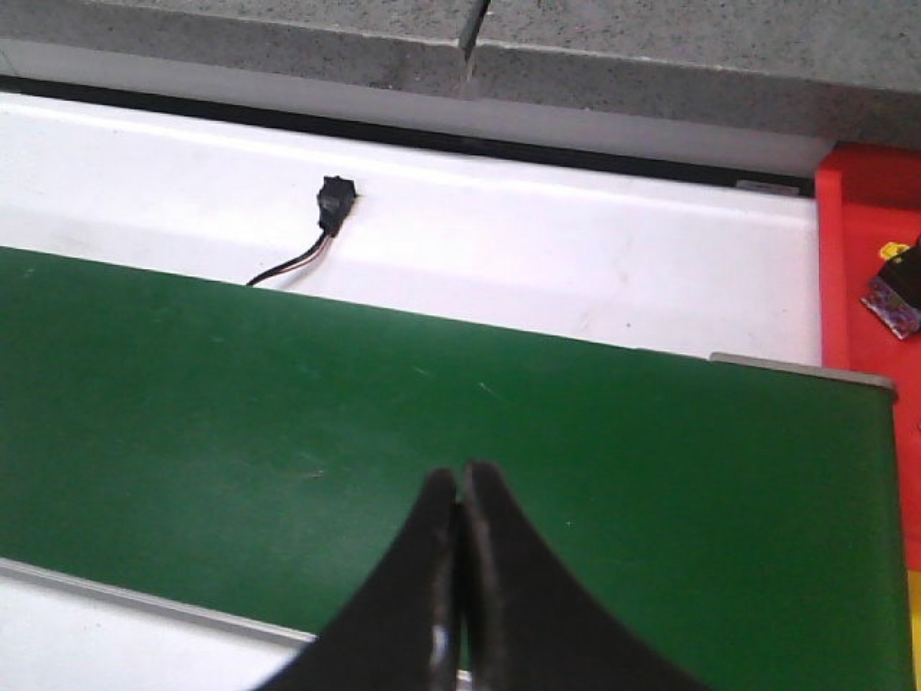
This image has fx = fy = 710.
Quick check: fingertips to the red tray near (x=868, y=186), along the approach axis, how far?

13.2 in.

To point the jaws dead-on at the red tray, how much should they move horizontally and vertically in the gripper frame?

9.5 in right, 0.0 in up.

